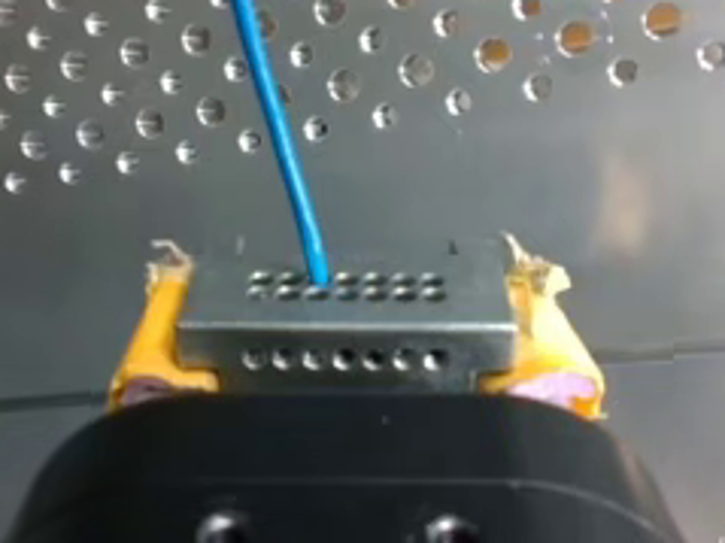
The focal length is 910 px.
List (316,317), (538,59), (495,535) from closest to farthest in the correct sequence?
(495,535) < (316,317) < (538,59)

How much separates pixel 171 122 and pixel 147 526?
22.2 cm

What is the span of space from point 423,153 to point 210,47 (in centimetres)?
7.2

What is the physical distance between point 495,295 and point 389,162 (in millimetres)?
153

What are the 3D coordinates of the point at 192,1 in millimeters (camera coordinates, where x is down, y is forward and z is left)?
(-80, 270, 50)

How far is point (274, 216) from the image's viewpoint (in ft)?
0.912

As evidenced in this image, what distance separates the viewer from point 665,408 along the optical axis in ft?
0.837

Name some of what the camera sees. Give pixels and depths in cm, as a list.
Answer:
- connector (332, 317): 11.1 cm

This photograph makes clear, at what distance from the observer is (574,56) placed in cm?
24.3

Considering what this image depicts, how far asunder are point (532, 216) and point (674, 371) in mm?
57

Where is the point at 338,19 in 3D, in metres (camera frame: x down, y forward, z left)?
(-0.072, 0.259, 0.007)

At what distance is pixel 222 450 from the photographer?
8.2 cm

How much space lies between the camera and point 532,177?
0.253m

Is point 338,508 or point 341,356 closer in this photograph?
point 338,508

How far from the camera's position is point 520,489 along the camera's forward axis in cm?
7.8

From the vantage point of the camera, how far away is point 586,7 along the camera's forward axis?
0.782 feet

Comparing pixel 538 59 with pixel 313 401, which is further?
pixel 538 59

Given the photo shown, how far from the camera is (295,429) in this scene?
0.085 m
